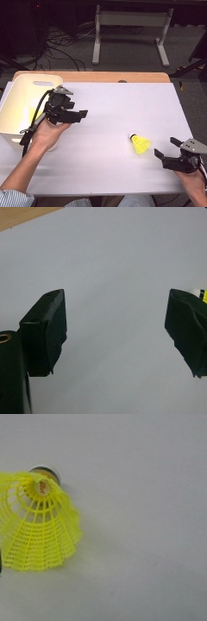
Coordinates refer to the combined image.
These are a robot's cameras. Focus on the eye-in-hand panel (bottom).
How far into the scene is the surface at (82, 523), counting from the camera? Use a full sentence.
Answer:
The camera is separated from the surface at (82, 523) by 19.1 cm.
What's the range from the camera to the surface at (96, 474)? Use a full sentence.
Answer:
The distance between the lens and the surface at (96, 474) is 23.0 cm.
How far into the scene is the shuttlecock @ (31, 524), counting from the camera? Use a full sentence.
Answer:
The distance from the camera to the shuttlecock @ (31, 524) is 18.2 cm.
Determine the distance from the shuttlecock @ (31, 524) to the surface at (96, 474). Use a full sentence.
Answer:
The straight-line distance between the shuttlecock @ (31, 524) and the surface at (96, 474) is 7.6 cm.
Can you tell if the surface at (156, 592) is closer to the camera than the surface at (161, 429)? Return a boolean.
Answer:
True
What's the camera's distance to the surface at (100, 504)? Use a full sentence.
Answer:
The surface at (100, 504) is at a depth of 20.4 cm.
Distance of the surface at (100, 504) relative to the surface at (82, 523)? Reply in plain English.
Answer:
Straight-line distance, the surface at (82, 523) to the surface at (100, 504): 2.3 cm.
